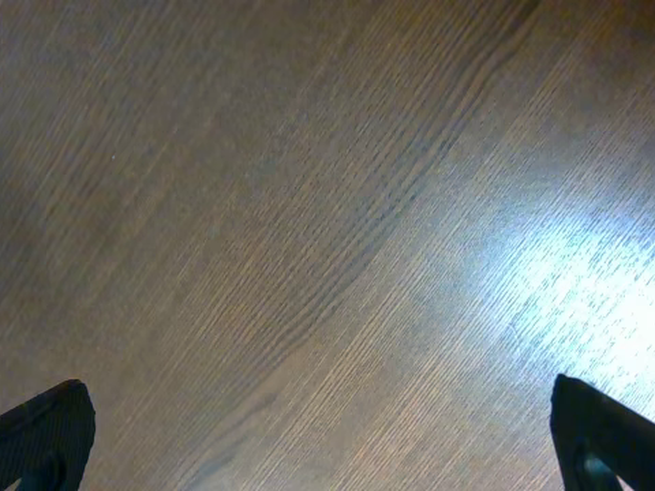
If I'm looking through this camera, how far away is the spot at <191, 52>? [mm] Approximately 267 millimetres.
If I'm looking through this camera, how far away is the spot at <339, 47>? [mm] Approximately 273 millimetres.
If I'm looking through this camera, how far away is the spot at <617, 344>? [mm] Approximately 306 millimetres.
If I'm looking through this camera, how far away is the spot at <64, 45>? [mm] Approximately 261 millimetres.
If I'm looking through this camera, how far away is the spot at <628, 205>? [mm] Approximately 296 millimetres.
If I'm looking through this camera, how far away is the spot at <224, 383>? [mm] Approximately 290 millimetres.
